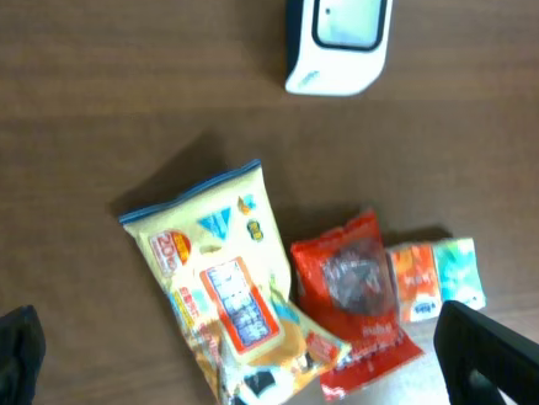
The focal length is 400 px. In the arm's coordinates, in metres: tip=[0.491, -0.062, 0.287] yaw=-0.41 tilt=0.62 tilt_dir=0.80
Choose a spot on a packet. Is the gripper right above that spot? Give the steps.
Packet: pixel (207, 234)
Spot straight below the gripper: (168, 256)
Error right in the image ~ 0.033 m
Error up in the image ~ 0.020 m
Image right, in the arm's axes = (cos(yaw), sin(yaw)) = (cos(-0.41), sin(-0.41)) = (0.917, -0.399)
Image up, in the arm's axes = (-sin(yaw), cos(yaw)) = (0.399, 0.917)
Move = error right * image right + error up * image up = 0.033 * (0.917, -0.399) + 0.020 * (0.399, 0.917) = (0.038, 0.005) m
Target = tip + move = (0.491, -0.062) + (0.038, 0.005) = (0.529, -0.057) m
Length of the move = sqrt(0.038**2 + 0.005**2) = 0.038 m
Lined up (within 0.02 m)? 0.038 >= 0.02, so no
